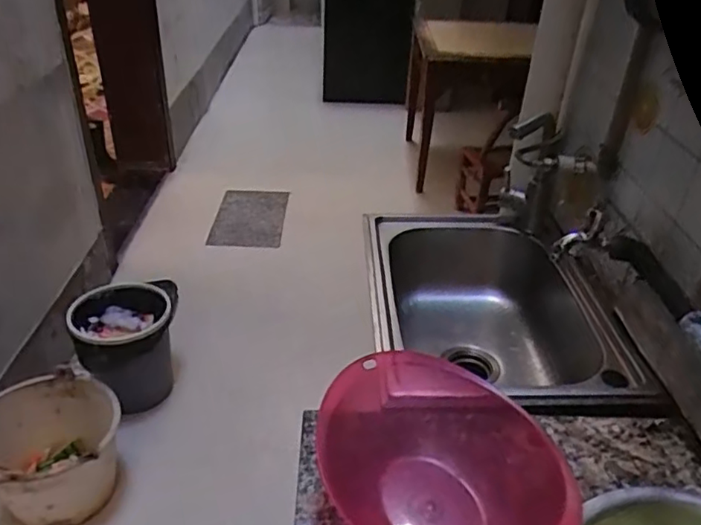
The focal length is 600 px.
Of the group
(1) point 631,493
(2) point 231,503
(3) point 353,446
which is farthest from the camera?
(2) point 231,503

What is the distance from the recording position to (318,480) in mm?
665

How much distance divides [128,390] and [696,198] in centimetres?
140.0

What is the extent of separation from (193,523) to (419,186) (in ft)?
5.256

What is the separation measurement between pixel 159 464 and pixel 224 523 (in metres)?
0.232

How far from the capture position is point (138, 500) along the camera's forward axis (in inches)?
56.80

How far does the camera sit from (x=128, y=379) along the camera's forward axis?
1.566 m

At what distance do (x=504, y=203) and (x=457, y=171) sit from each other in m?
1.284

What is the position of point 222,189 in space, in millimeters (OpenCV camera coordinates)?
(-504, -285, 2339)

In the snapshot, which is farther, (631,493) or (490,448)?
(490,448)

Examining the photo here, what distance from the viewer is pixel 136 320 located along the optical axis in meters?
1.596

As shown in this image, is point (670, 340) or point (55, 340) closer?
point (670, 340)

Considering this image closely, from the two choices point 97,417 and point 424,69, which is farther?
point 424,69

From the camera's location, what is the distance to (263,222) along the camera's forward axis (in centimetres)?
255.6

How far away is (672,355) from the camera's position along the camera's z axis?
0.801 m

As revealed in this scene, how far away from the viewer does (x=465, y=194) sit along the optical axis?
2383 millimetres

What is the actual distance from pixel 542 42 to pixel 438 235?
395mm

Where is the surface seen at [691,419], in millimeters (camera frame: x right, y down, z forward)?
(424, 195, 739)

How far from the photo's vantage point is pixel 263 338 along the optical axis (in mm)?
1750

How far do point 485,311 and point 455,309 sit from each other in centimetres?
5.8

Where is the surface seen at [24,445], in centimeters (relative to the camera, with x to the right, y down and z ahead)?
(-77.2, 43.4, 140.9)

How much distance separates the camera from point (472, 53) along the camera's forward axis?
226.7cm

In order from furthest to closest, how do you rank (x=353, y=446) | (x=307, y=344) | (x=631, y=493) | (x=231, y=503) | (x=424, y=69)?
1. (x=424, y=69)
2. (x=307, y=344)
3. (x=231, y=503)
4. (x=353, y=446)
5. (x=631, y=493)
